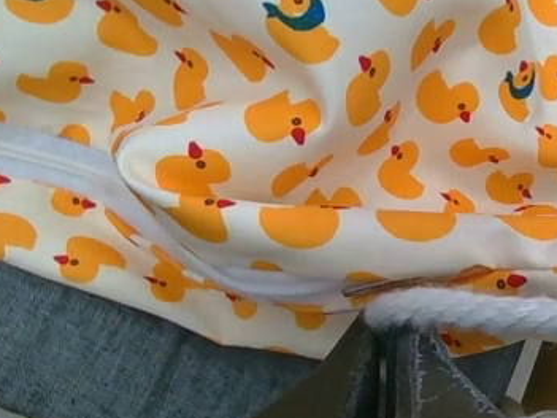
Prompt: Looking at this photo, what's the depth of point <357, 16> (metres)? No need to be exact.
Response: It's 0.14 m away.

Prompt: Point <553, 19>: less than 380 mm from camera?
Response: yes

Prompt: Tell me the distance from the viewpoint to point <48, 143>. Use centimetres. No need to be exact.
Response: Point <48, 143> sits about 19 cm away.

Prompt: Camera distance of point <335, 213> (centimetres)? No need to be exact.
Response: About 13 cm from the camera.

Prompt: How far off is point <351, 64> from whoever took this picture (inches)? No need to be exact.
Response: Point <351, 64> sits about 5 in away.

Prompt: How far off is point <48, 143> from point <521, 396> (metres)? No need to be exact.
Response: roughly 0.15 m

